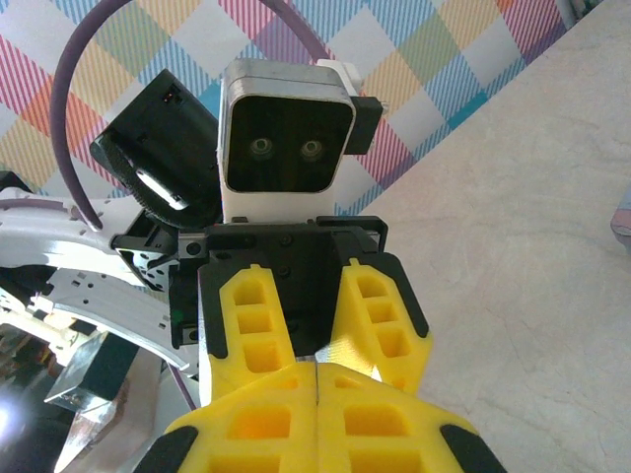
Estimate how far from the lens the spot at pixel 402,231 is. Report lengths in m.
0.611

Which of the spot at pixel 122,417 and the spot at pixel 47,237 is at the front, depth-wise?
spot at pixel 47,237

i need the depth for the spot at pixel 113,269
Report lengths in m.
0.305

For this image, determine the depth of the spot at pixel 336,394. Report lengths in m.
0.074

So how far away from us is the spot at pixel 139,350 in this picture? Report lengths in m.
0.880

